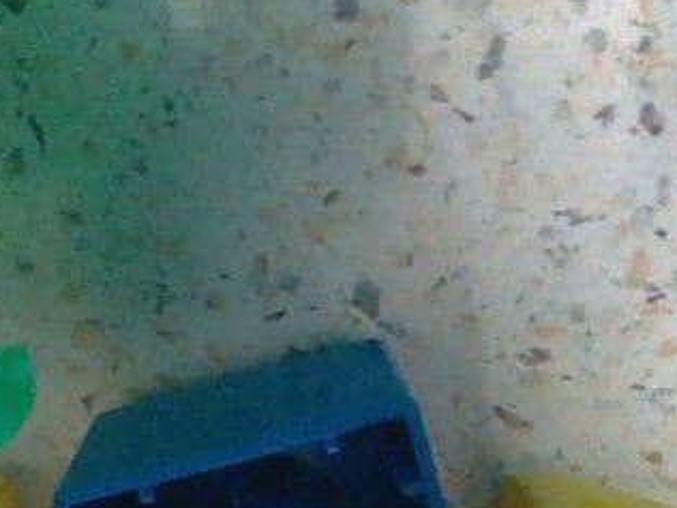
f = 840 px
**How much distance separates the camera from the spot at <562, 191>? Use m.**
0.091 m

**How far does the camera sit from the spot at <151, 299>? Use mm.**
90 mm

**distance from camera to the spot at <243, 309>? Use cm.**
9.1 cm

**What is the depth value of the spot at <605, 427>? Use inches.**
3.8 in

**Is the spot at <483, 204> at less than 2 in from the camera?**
no

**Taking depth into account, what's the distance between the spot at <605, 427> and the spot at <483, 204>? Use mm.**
29 mm

